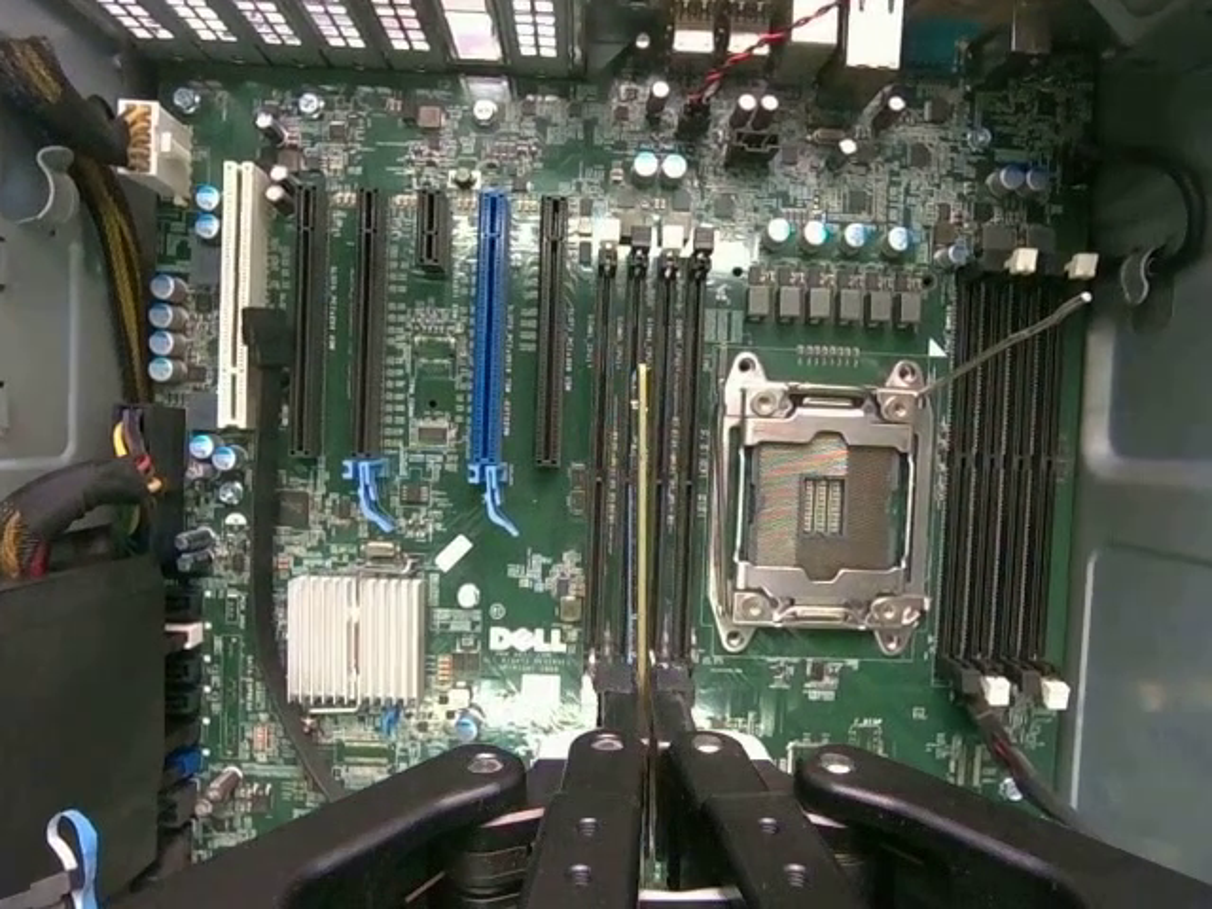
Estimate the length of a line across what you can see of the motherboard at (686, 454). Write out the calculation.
True size ≈ 30.6 cm
Endpoints: (192, 462), (1074, 448)
Size in pixels = √((1074 − 192)² + (462 − 448)²) = 882 px
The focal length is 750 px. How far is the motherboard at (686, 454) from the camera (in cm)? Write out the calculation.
Depth = focal length × true size ÷ size in pixels = 750 × 30.6 ÷ 882 = 26.0 cm
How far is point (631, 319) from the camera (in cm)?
25.4
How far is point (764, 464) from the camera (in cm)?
25.7
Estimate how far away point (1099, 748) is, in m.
0.25
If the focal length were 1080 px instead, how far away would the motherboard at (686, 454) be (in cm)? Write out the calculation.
Depth = focal length × true size ÷ size in pixels = 1080 × 30.6 ÷ 882 = 37.5 cm
